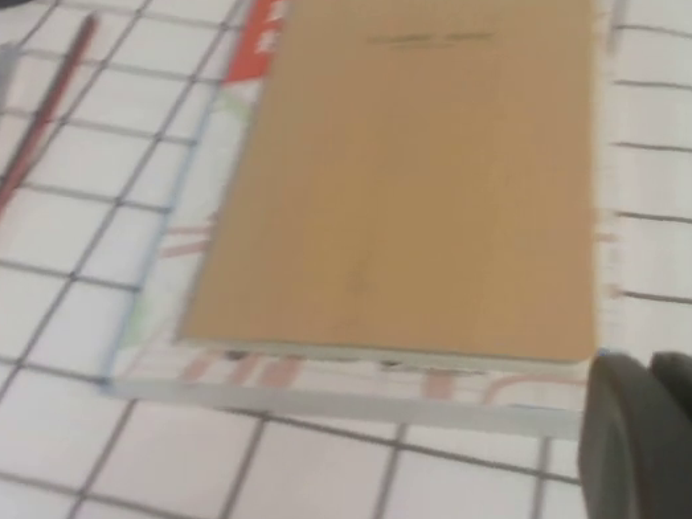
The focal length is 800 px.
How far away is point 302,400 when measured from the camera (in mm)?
275

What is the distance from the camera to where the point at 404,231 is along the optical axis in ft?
0.972

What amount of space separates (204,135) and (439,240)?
11.9 centimetres

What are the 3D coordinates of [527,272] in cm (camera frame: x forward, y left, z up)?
(28.3, -6.4, -0.4)

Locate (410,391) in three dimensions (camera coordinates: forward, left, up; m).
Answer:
(0.266, -0.022, -0.044)

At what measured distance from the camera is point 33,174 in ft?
1.181

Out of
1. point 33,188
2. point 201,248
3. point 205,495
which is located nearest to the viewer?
point 205,495

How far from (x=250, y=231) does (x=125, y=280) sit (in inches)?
2.30

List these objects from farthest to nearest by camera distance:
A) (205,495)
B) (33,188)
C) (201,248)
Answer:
(33,188) > (201,248) > (205,495)

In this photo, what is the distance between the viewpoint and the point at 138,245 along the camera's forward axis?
0.332 m

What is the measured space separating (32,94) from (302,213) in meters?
0.174

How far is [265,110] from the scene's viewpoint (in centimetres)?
34.6

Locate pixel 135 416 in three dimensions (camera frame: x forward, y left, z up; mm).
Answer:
(284, 75, -56)

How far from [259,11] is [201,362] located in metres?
0.199

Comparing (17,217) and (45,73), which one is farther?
(45,73)

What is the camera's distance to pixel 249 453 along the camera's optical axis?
0.274 meters

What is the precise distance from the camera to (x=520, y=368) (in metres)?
0.266

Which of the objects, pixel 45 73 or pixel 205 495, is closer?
pixel 205 495

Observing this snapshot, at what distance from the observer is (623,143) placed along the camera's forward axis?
1.156 feet

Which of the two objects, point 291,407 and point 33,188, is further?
point 33,188

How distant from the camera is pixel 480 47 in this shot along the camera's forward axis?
0.353 m

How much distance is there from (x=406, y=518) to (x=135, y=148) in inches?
8.20

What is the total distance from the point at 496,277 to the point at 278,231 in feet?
0.272
